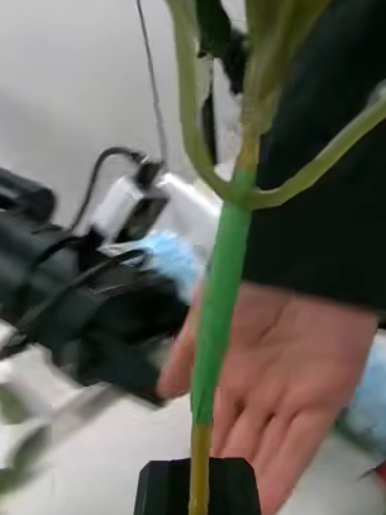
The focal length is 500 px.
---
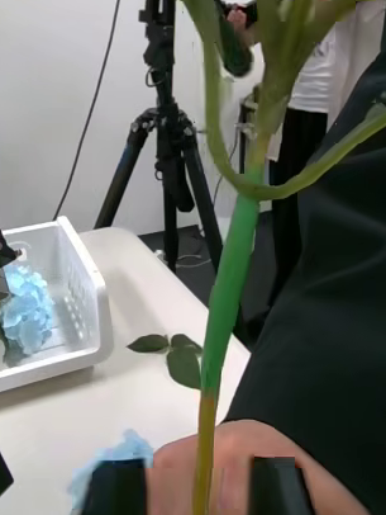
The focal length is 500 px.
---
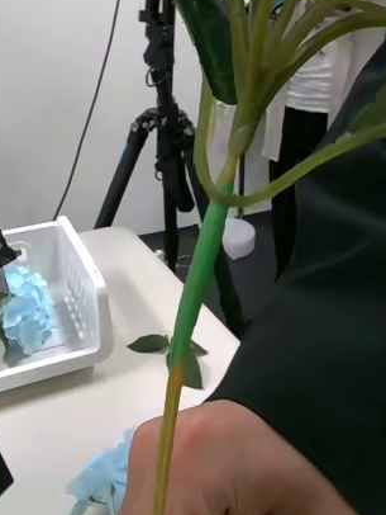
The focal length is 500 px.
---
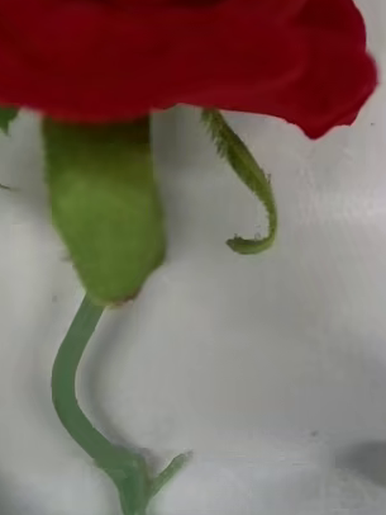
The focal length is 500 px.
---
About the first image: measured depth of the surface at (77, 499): 59.6 cm
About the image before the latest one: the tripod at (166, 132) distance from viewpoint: 108.8 cm
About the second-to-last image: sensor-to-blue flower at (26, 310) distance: 68.4 cm
